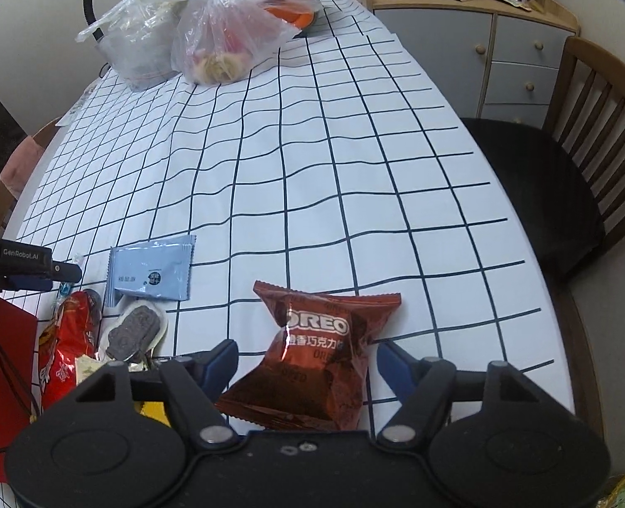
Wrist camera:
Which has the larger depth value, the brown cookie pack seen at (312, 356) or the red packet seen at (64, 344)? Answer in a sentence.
Ranking the brown cookie pack seen at (312, 356) and the red packet seen at (64, 344) by depth, the farther comes out as the red packet.

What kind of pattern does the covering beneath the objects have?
A white and dark grid pattern

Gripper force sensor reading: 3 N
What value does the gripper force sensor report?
3 N

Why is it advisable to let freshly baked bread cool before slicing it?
Cooling allows the crumb to set, so that the bread slices cleanly without becoming gummy.

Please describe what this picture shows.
A black gripper is positioned around a brown Oreo package on a table, with other small packets to the left, plastic bags at the far end, and a chair and a cabinet to the right.

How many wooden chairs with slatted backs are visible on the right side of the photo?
There is one such chair visible.

